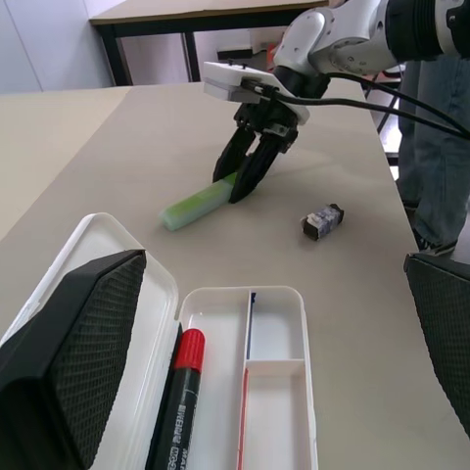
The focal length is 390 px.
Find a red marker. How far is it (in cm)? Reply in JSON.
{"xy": [179, 396], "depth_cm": 22.1}
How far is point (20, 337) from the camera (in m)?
0.061
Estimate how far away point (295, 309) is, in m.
0.272
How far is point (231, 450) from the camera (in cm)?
20.5
